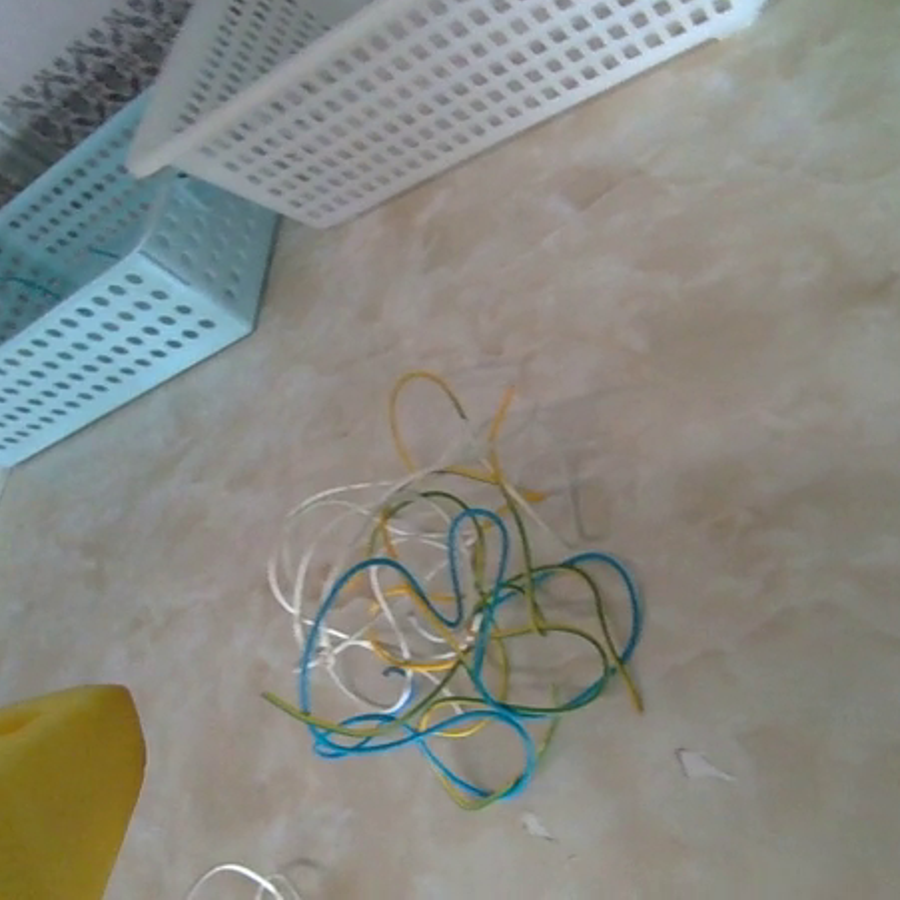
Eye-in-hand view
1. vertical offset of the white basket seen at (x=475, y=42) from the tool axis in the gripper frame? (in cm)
7.6 up
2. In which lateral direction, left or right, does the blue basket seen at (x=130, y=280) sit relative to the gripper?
left
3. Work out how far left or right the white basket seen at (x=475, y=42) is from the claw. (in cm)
2.0 to the left
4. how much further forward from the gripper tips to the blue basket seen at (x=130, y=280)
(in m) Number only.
0.340
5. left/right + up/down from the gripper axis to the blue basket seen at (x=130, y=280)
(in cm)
20.8 to the left; 3.6 down
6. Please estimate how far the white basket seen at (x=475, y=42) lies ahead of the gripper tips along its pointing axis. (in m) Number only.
0.310
